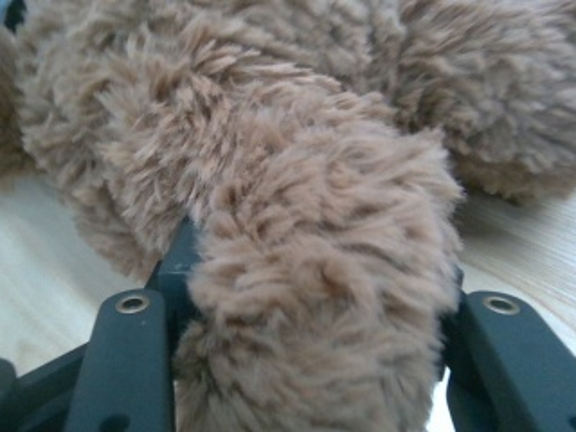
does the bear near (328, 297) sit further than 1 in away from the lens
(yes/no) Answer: Yes.
